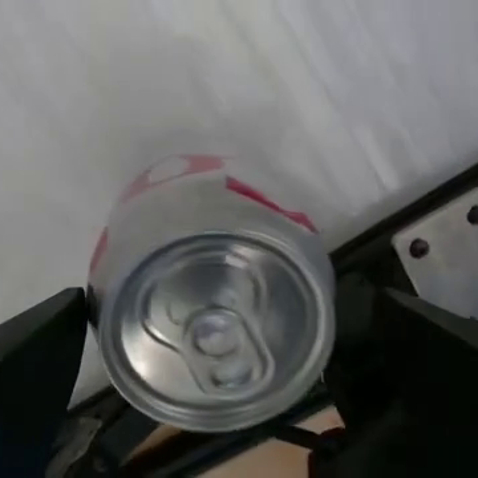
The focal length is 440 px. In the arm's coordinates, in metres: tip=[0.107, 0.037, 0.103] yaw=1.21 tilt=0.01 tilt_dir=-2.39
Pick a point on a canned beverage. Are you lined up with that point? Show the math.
Canned beverage: at (213, 290)
Going straight down, the gripper lands at: (234, 313)
Error right in the image ≈ -0.005 m
Error up in the image ≈ 0.011 m
Image right, in the arm's axes = (cos(yaw), sin(yaw)) = (cos(1.21), sin(1.21)) = (0.353, 0.936)
Image up, in the arm's axes = (-sin(yaw), cos(yaw)) = (-0.936, 0.353)
Move = error right · image right + error up · image up = -0.005 · (0.353, 0.936) + 0.011 · (-0.936, 0.353) = (-0.012, -0.001) m
Goal = tip + move = (0.107, 0.037) + (-0.012, -0.001) = (0.095, 0.036) m
Distance to move = √((-0.012)² + (-0.001)²) = 0.012 m
Lined up (within 0.02 m)? 0.012 < 0.02, so yes
